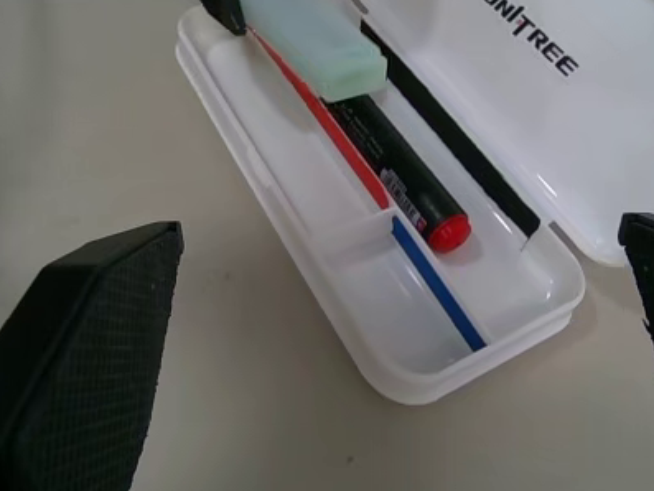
[INFO] depth at the surface at (x=603, y=149) (centimetres): 23.1
[INFO] depth at the surface at (x=71, y=420) (centimetres): 6.6
[INFO] depth at the surface at (x=101, y=351) (centimetres): 7.2
[INFO] depth at the surface at (x=366, y=229) (centimetres): 24.1
[INFO] depth at the surface at (x=476, y=252) (centimetres): 24.9
[INFO] depth at the surface at (x=443, y=378) (centimetres): 20.6
